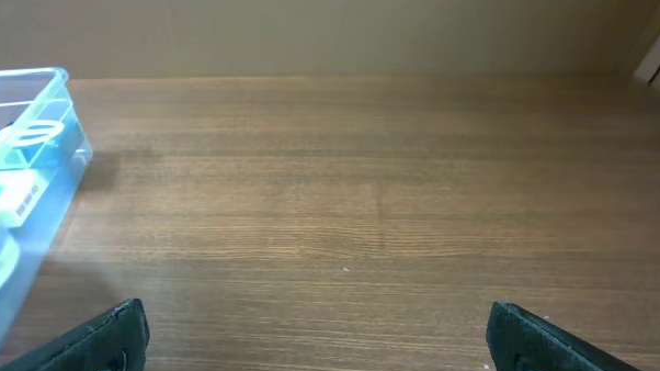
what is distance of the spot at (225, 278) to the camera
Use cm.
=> 28.7 cm.
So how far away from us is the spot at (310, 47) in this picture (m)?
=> 0.571 m.
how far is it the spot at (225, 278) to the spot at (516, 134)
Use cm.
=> 39.3 cm.
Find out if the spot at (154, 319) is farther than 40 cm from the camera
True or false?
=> False.
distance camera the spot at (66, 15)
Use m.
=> 0.530 m.
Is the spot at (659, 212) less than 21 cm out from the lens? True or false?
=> False.
